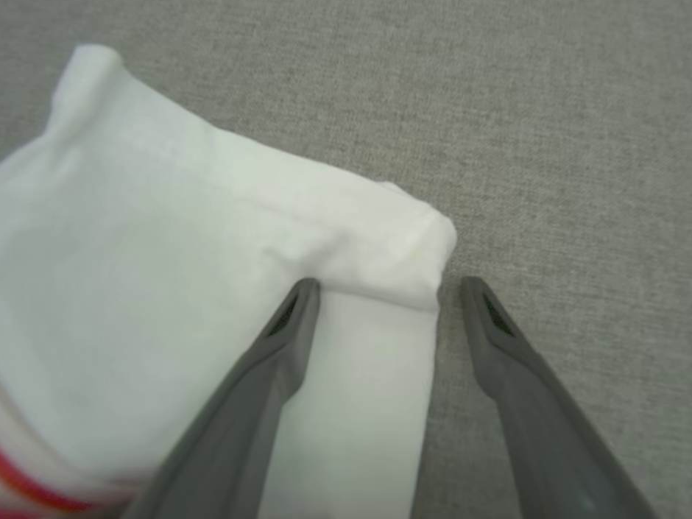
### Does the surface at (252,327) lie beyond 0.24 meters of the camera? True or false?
false

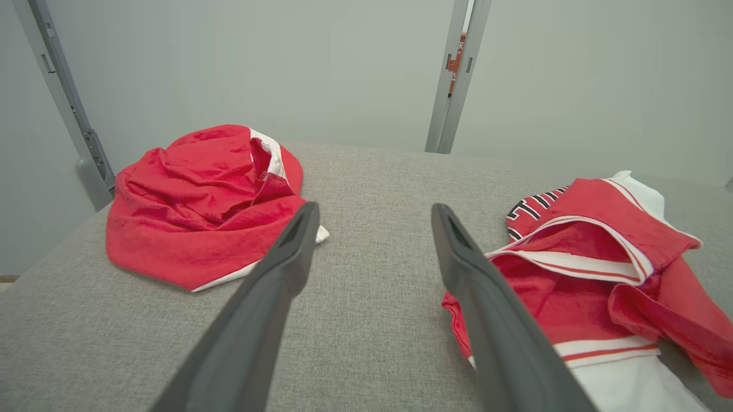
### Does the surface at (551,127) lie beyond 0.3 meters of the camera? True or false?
true

